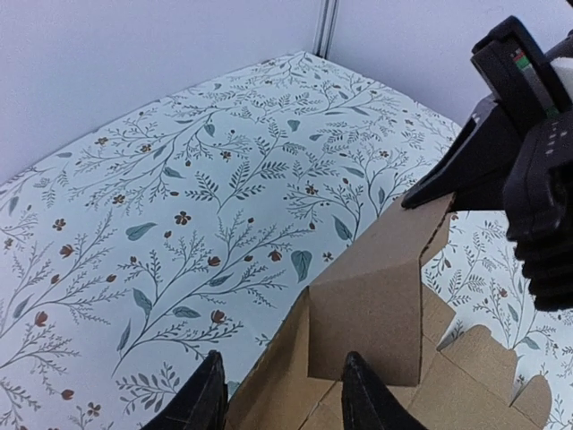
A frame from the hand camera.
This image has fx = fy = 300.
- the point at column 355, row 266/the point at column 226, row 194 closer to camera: the point at column 355, row 266
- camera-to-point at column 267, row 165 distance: 14.2 inches
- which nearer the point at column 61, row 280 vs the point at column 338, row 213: the point at column 61, row 280
